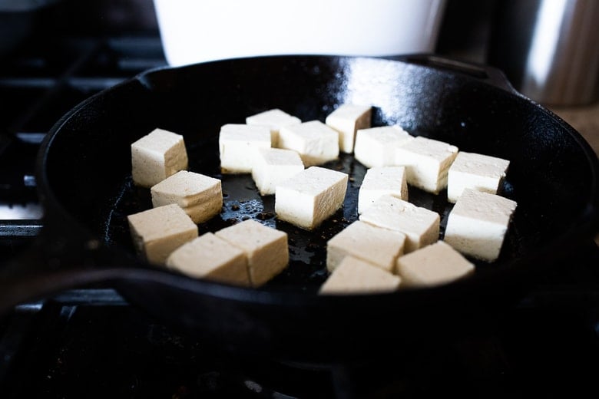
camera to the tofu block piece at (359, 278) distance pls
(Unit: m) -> Maybe 0.334 meters.
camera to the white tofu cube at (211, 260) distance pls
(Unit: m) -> Maybe 0.344 meters.
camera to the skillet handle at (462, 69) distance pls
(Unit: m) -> Maybe 0.483 meters.
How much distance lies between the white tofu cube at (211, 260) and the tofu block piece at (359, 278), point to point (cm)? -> Close to 6.7 centimeters.
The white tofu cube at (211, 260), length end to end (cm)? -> I'd guess 3.5 centimeters.
